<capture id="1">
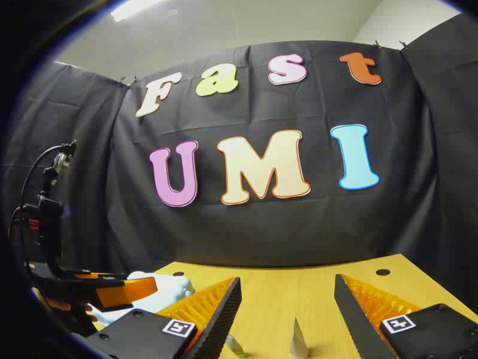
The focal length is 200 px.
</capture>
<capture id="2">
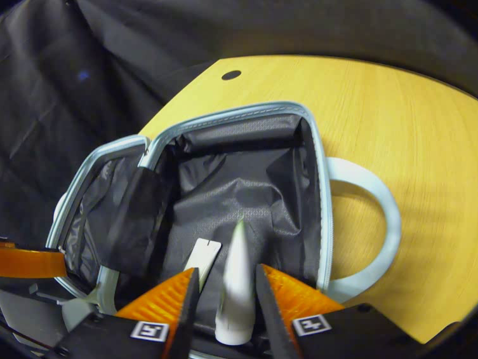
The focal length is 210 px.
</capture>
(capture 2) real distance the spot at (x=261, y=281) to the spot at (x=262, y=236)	10.3 centimetres
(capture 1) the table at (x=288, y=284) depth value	56.5 centimetres
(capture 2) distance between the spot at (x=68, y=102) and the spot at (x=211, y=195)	71.8 centimetres
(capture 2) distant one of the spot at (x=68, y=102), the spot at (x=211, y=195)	The spot at (x=68, y=102)
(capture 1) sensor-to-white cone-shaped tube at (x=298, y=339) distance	18.9 centimetres
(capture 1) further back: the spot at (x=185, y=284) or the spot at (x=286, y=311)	The spot at (x=185, y=284)
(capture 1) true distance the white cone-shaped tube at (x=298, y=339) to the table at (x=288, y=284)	40.7 centimetres
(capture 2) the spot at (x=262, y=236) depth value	21.9 centimetres
